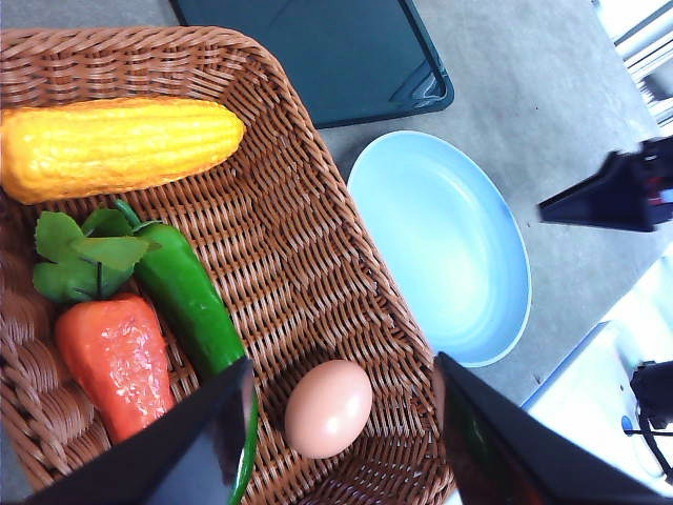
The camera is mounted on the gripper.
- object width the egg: 2.2 inches.
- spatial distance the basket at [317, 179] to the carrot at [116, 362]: 6.0 inches.
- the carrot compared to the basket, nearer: The carrot.
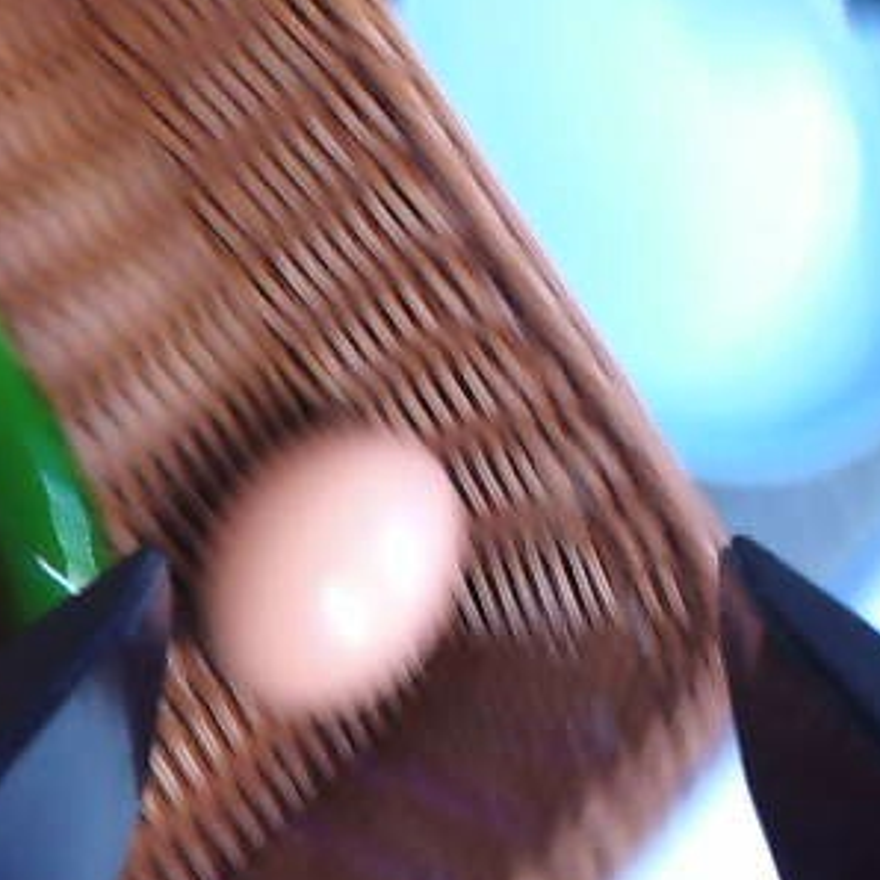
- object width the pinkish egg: 2.3 inches.
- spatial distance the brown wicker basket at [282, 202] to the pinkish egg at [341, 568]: 3.2 inches.
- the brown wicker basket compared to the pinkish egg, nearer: The pinkish egg.
